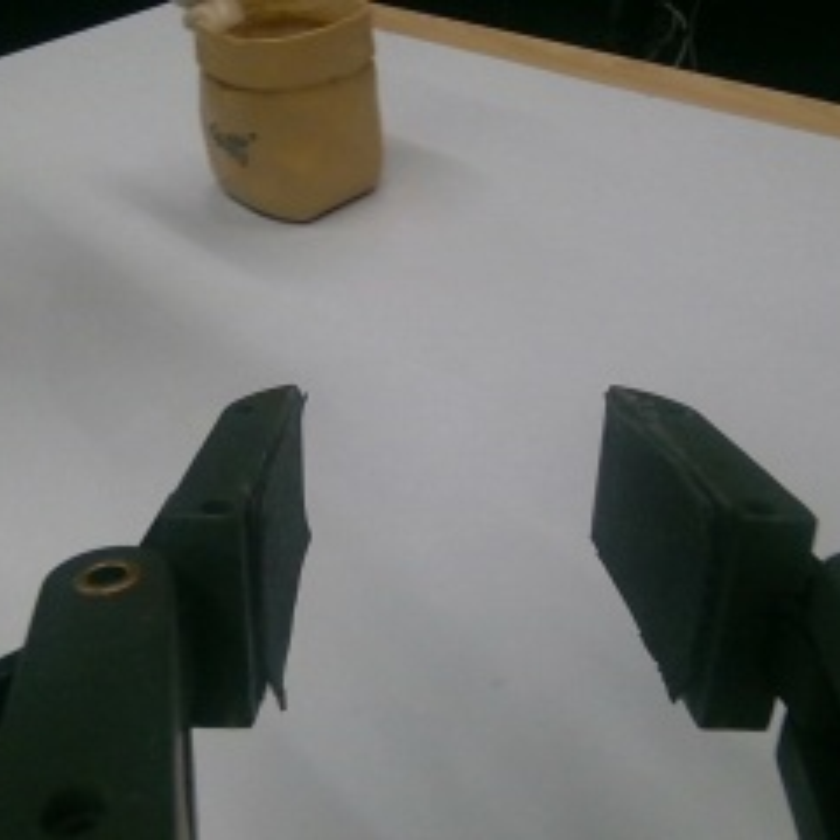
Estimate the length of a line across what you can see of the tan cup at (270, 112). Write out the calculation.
Actual size ≈ 7.3 cm
Opposite edges: (205, 117), (376, 105)
Size in pixels = sqrt((376 - 205)^2 + (117 - 105)^2) = 171 px
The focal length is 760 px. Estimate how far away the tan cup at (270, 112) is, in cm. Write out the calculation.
Distance = focal length * actual size / size in pixels = 760 * 7.3 / 171 = 32.4 cm
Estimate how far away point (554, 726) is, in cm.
16.5
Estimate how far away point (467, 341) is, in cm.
26.6
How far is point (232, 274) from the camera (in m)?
0.307
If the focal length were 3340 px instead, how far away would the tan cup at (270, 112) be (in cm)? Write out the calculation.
Distance = focal length * actual size / size in pixels = 3340 * 7.3 / 171 = 142.6 cm
